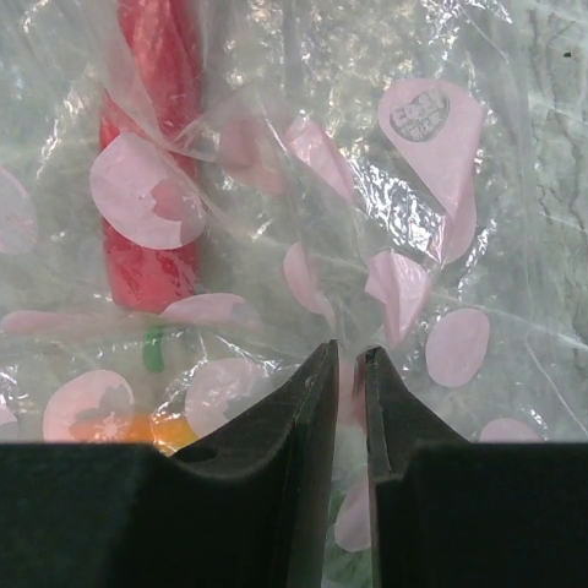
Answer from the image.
### Is the curved red pepper seen at 152,276 found on the right side of the jaws from the camera's view?
no

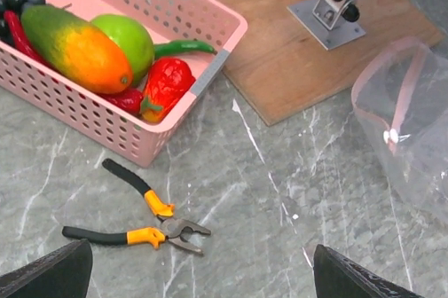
### Is the pink basket seen at 178,14 found on the right side of the jaws from the camera's view?
no

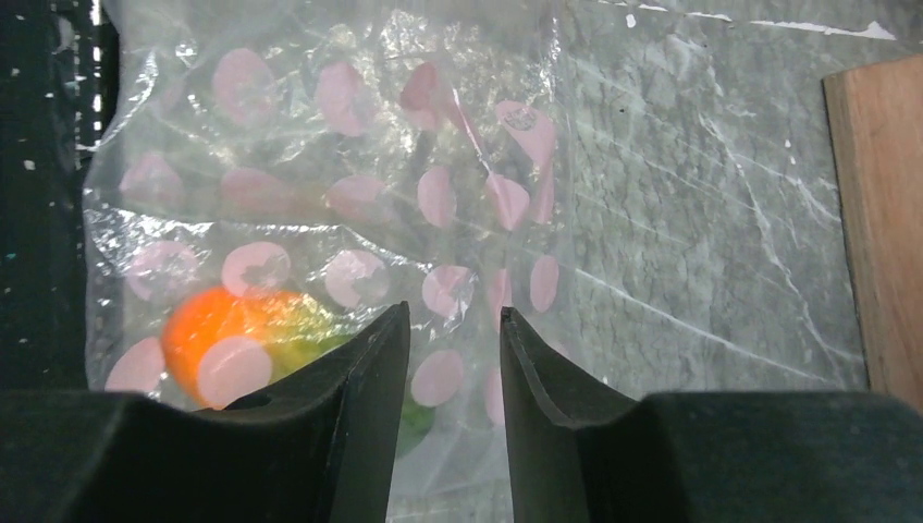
### Is the wooden board seen at 876,92 found on the right side of the jaws from the camera's view?
yes

